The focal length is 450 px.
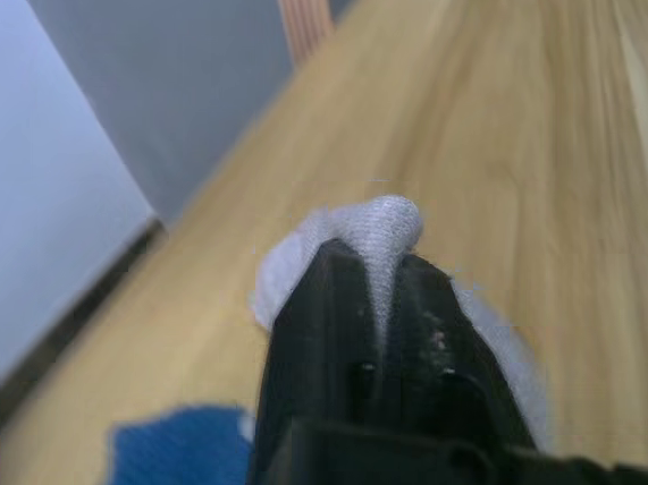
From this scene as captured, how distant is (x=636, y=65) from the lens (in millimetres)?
263

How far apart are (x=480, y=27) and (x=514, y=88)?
0.101 m

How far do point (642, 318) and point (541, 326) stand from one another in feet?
0.114

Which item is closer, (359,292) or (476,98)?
(359,292)

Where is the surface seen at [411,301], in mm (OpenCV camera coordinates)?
(15, 10, 75)

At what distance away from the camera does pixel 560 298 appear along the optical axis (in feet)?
0.580

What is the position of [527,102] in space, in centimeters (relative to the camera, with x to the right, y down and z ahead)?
(12.7, -8.7, 27.4)

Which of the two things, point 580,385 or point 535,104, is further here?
point 535,104

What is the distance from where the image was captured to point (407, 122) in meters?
0.296

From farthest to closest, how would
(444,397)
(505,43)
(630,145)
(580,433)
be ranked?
(505,43) > (630,145) > (580,433) > (444,397)

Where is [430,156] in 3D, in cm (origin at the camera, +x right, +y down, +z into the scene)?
(6.4, -5.1, 26.5)

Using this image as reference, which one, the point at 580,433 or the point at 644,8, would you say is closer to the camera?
the point at 580,433

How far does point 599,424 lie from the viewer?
14.3 centimetres

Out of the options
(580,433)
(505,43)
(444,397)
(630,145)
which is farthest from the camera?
(505,43)

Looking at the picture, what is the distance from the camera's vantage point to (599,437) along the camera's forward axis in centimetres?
14.1

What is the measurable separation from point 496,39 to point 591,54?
2.91 inches

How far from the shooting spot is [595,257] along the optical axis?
0.604 ft

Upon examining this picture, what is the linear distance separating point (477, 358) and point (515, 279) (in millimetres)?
136

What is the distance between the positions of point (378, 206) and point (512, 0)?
0.362 metres

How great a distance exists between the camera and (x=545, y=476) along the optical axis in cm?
5.0

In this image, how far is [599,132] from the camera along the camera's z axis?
0.772 ft

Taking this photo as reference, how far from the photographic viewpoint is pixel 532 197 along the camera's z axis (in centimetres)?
21.8
